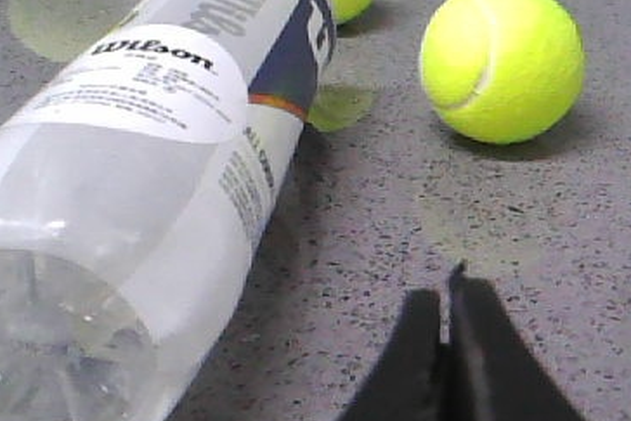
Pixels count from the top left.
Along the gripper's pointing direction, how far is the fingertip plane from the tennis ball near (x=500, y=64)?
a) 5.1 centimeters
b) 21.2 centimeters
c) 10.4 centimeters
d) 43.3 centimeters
b) 21.2 centimeters
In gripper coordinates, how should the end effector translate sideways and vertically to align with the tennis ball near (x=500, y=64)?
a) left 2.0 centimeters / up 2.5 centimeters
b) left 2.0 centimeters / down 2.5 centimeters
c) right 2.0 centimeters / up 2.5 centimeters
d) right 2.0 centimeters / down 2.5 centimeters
d) right 2.0 centimeters / down 2.5 centimeters
